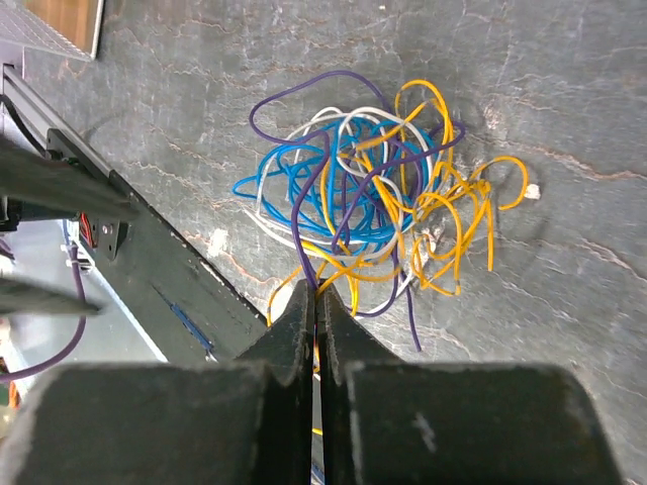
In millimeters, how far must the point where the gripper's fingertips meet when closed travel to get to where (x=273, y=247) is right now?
114

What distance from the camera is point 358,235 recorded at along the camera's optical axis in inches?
7.69

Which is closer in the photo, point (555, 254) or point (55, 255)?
point (555, 254)

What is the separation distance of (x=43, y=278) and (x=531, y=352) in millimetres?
637

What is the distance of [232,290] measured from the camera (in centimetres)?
29.1

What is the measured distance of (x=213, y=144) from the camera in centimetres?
28.4

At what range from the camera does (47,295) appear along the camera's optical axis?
0.13 metres

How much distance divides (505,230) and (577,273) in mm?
31

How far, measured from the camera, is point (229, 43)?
26.0 centimetres

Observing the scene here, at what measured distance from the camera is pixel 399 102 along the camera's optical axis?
0.622ft

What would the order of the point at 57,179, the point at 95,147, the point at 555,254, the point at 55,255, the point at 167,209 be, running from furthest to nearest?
the point at 55,255 → the point at 95,147 → the point at 167,209 → the point at 555,254 → the point at 57,179

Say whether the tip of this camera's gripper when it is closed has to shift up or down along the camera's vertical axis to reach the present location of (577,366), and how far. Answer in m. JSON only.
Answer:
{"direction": "down", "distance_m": 0.031}

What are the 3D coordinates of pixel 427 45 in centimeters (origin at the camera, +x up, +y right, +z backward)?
(8.9, 4.8, -17.8)

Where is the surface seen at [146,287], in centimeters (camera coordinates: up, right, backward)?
(-4.2, -16.5, -37.0)

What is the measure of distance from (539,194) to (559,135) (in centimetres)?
2.3

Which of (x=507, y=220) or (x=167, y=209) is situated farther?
(x=167, y=209)

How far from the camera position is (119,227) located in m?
0.38

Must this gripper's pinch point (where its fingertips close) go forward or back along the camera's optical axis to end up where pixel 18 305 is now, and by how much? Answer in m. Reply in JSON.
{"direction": "back", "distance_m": 0.025}

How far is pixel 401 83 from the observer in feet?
0.62

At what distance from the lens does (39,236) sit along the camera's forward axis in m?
0.56

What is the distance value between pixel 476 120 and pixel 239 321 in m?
0.21

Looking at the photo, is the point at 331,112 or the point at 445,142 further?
the point at 331,112

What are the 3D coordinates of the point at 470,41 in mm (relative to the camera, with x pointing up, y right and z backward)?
(85, 63, -166)

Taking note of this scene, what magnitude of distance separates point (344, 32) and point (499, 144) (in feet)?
0.33

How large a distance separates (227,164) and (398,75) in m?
0.14

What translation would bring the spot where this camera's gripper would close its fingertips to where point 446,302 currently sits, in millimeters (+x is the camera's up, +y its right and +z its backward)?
(-10, 61, -38)

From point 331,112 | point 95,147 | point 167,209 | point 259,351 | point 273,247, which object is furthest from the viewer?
point 95,147
